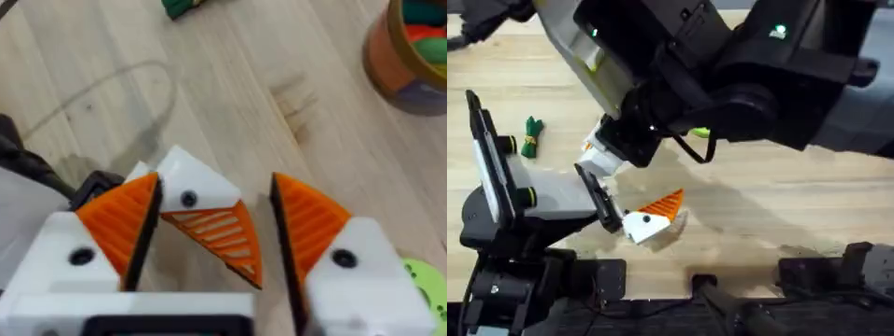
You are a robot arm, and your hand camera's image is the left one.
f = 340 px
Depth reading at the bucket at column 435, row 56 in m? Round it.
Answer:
0.31
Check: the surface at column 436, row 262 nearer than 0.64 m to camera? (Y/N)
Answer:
Y
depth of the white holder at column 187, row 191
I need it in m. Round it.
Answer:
0.21
